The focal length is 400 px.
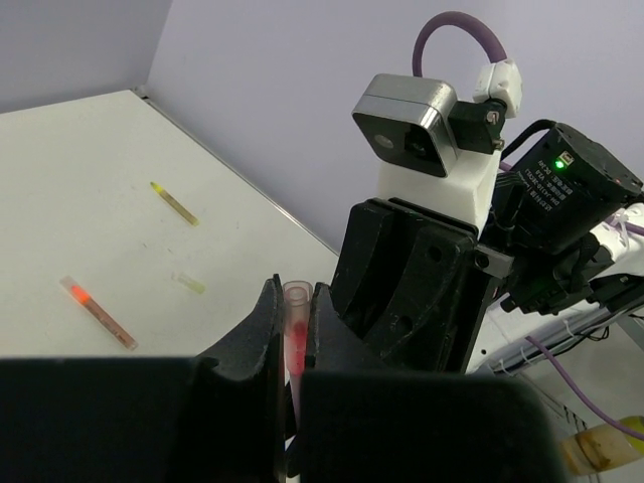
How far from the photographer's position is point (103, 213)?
57.1 cm

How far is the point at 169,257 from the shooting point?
0.587 metres

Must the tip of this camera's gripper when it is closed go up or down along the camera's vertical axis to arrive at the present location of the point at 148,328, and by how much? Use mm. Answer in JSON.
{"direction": "down", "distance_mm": 89}

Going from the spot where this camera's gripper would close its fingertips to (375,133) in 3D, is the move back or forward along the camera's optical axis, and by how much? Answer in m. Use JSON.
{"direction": "forward", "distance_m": 0.031}

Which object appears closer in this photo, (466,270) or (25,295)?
(466,270)

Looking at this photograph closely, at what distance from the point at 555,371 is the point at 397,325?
95.3 centimetres

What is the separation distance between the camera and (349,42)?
68.7cm

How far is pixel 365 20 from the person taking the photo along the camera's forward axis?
66.3cm

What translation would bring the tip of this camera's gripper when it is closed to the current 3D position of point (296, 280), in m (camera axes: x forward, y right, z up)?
(0.561, -0.038, -0.047)

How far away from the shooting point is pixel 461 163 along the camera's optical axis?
0.179 metres

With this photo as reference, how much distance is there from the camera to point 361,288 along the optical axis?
0.621 feet

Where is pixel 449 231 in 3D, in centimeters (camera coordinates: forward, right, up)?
(17.2, 5.6, 0.5)

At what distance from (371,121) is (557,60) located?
0.599 m

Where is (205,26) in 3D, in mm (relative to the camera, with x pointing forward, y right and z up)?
(756, -223, 422)

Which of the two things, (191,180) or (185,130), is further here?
(185,130)

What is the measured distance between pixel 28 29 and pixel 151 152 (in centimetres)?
23.7

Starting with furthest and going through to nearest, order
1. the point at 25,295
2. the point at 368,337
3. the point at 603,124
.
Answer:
the point at 603,124 > the point at 25,295 > the point at 368,337

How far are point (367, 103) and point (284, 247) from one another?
0.589 m

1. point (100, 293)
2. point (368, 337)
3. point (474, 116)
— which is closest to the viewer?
point (474, 116)

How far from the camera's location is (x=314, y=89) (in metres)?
0.744

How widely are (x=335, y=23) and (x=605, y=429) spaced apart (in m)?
0.928

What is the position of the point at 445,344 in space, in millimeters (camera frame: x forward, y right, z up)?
(188, 60, -48)

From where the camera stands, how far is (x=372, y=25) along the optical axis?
66.3cm

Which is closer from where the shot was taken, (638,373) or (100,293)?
(100,293)

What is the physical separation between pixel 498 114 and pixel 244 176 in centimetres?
73.1

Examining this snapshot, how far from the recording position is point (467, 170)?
177mm

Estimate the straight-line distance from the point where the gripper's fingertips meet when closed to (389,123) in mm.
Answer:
79
